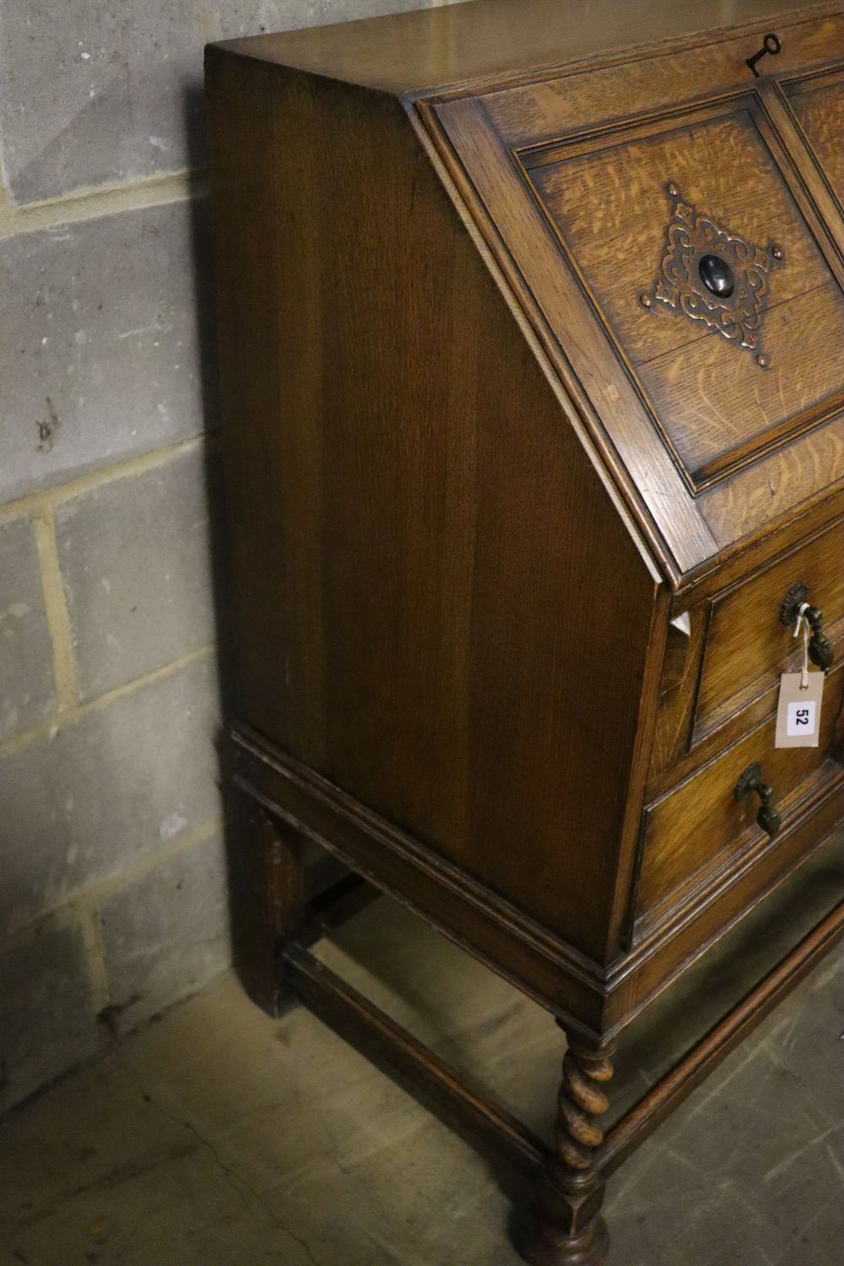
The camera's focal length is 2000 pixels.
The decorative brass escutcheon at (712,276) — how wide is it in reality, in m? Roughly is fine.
0.11 metres
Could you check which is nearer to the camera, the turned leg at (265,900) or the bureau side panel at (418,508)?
The bureau side panel
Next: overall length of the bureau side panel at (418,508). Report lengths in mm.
754 millimetres
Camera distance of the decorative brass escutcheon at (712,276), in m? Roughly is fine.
1.54 metres
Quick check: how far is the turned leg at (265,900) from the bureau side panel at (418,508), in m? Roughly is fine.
0.58 metres
